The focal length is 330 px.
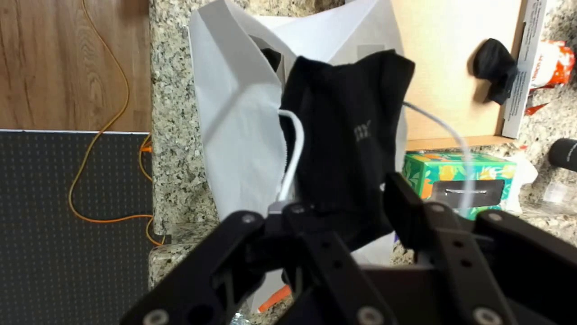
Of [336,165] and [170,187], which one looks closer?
[336,165]

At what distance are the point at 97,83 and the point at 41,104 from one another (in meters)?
0.20

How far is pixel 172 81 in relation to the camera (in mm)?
494

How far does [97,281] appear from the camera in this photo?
1.38 metres

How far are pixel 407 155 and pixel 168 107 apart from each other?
425mm

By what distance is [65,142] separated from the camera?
120.8 centimetres

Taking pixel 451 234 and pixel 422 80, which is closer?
pixel 451 234

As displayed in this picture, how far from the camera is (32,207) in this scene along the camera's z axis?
1.24 metres

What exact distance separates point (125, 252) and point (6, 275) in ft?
1.40

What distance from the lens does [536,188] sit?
2.693 feet

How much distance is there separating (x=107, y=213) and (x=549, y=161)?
1.47 m

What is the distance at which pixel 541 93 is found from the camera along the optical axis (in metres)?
0.73

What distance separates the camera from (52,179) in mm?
1230

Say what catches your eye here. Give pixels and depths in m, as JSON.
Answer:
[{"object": "black sock", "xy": [347, 135], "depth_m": 0.167}]

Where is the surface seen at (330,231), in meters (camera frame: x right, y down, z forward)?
(0.013, 0.022, 0.104)

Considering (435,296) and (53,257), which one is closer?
(435,296)

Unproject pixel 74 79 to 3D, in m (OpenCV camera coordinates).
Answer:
(-0.763, -0.294, 1.166)

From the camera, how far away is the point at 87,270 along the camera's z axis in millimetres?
1354
